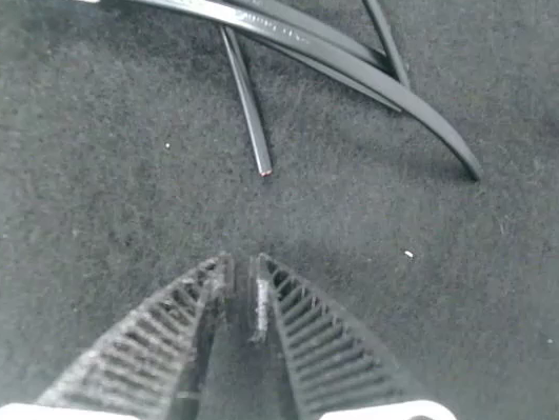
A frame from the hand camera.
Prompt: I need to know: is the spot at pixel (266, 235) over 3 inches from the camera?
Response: Yes.

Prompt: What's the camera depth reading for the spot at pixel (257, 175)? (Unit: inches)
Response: ~5.4 inches.

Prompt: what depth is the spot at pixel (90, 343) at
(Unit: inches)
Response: ~5.0 inches.

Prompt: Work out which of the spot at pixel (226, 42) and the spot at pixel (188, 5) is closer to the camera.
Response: The spot at pixel (188, 5).

